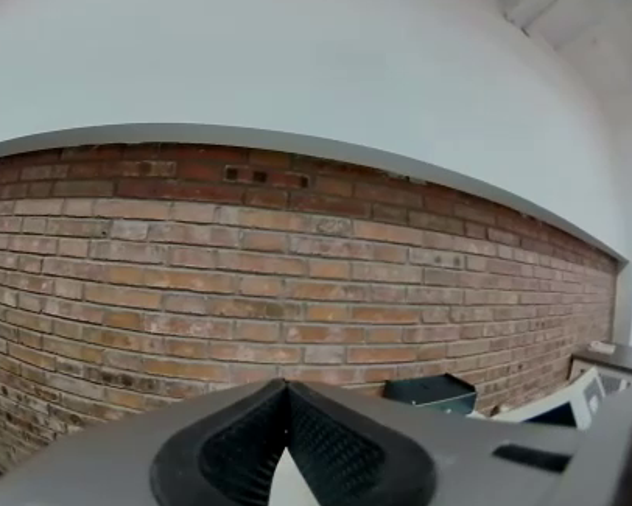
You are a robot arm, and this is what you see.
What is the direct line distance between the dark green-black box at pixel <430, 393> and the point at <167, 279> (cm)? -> 78.6 centimeters
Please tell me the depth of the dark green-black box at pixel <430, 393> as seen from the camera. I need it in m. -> 0.583 meters
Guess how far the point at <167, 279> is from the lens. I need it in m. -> 0.525 meters
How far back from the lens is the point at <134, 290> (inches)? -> 19.7 inches
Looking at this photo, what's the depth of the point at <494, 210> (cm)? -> 82.3 centimeters
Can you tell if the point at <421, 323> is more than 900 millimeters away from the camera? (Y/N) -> N
